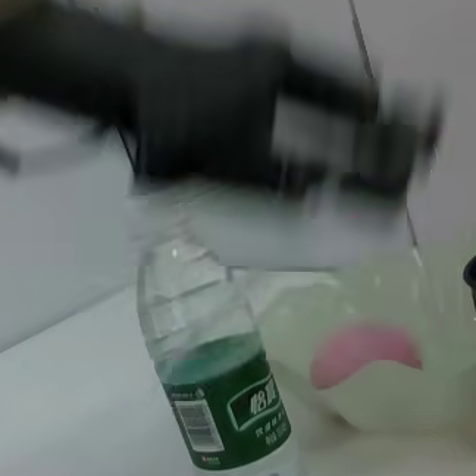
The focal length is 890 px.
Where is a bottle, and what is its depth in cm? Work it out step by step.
Location: (196, 318)
Opposite edges: (159, 377), (260, 341)
Size in pixels = sqrt((260 - 159)**2 + (377 - 341)**2) = 107 px
Physical size ~ 5.7 cm
Distance from the camera = focal length * physical size / size in pixels = 890 * 5.7 / 107 = 47.4 cm
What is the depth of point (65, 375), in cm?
82.3
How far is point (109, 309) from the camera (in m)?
0.991
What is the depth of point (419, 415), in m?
0.482
